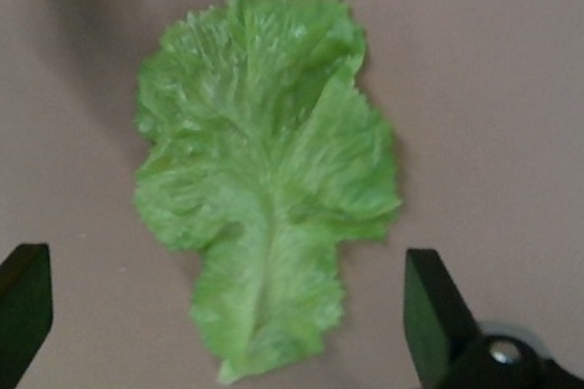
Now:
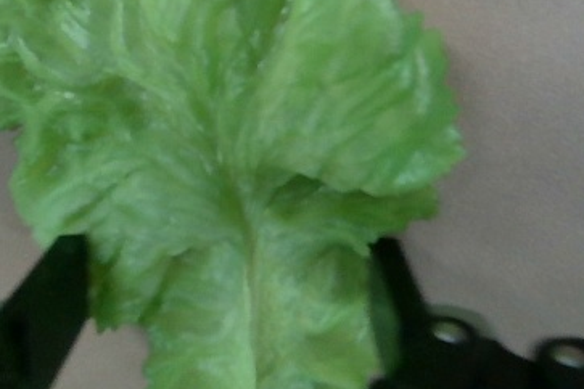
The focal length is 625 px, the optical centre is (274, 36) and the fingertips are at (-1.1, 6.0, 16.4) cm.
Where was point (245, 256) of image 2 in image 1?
[266, 241]
